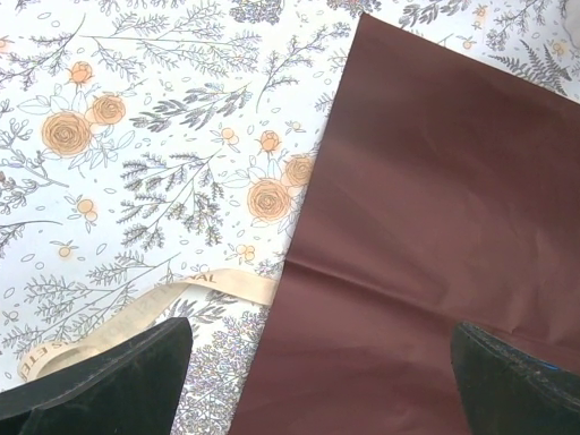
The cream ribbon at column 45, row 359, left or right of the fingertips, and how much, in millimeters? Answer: left by 211
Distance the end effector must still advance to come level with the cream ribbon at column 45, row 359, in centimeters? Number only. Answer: 8.3
